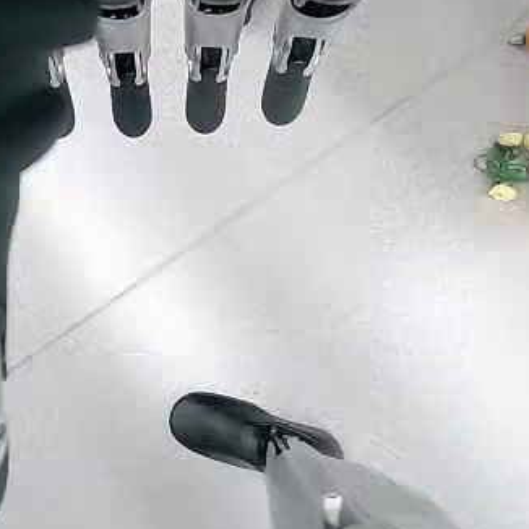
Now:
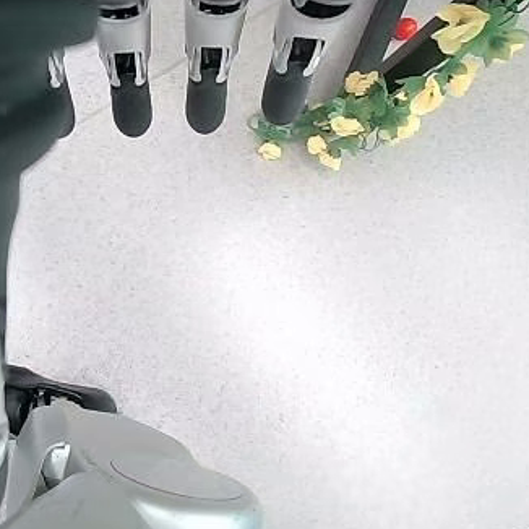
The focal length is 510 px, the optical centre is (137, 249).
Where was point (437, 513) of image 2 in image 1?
out of view
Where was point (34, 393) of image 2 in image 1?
[268, 430]
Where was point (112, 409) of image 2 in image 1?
[339, 454]
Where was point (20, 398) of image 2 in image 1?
[256, 434]
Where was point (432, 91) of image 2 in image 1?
out of view
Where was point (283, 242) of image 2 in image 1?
[522, 291]
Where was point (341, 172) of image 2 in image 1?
out of view
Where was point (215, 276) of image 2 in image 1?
[441, 326]
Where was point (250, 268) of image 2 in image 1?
[483, 318]
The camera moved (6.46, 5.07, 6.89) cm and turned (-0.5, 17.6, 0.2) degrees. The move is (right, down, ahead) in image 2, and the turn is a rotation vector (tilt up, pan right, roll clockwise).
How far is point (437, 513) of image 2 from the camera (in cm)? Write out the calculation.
In image 1: out of view, so can't triangulate
Depth ≈ 58.3 cm
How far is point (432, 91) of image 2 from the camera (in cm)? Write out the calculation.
In image 1: out of view, so can't triangulate
Depth ≈ 47.3 cm
